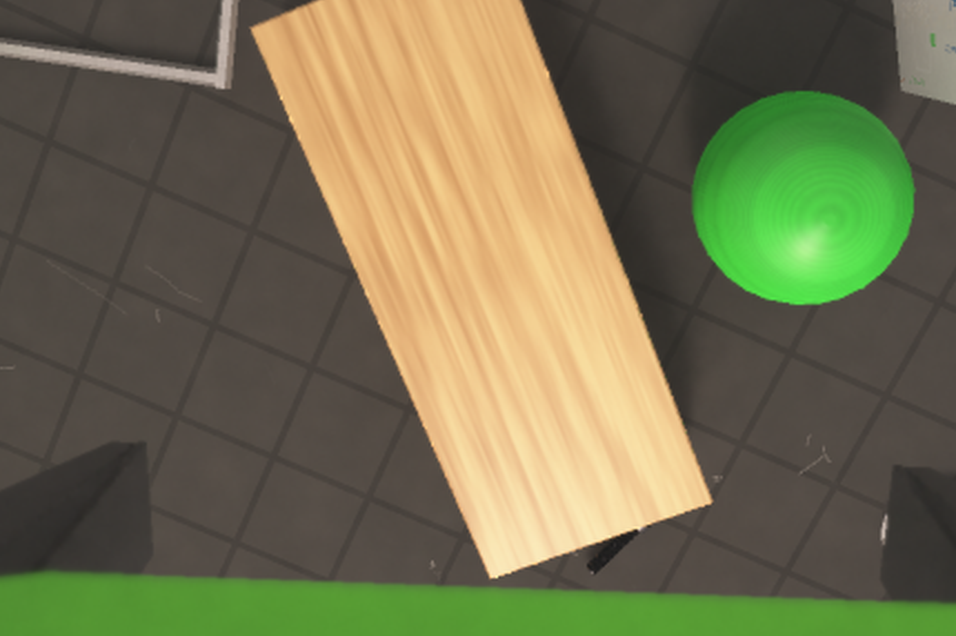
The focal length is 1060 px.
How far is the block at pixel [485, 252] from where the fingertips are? 8.1 cm
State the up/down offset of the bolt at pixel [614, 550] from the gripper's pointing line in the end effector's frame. 6.7 cm down
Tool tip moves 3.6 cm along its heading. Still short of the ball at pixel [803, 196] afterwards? yep
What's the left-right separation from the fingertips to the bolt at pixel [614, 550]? 2.1 cm to the right
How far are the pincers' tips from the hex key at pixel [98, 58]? 14.4 cm
